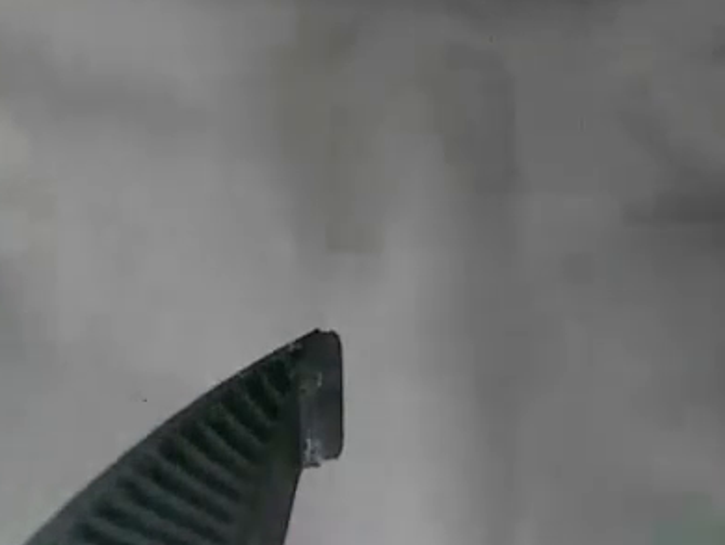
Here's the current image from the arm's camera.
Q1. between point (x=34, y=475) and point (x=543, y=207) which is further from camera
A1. The more distant is point (x=34, y=475).

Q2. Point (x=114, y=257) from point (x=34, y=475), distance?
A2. About 4.5 cm.

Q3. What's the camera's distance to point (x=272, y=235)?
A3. Approximately 14.5 cm.

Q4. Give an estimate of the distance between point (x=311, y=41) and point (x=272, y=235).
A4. 3.3 cm

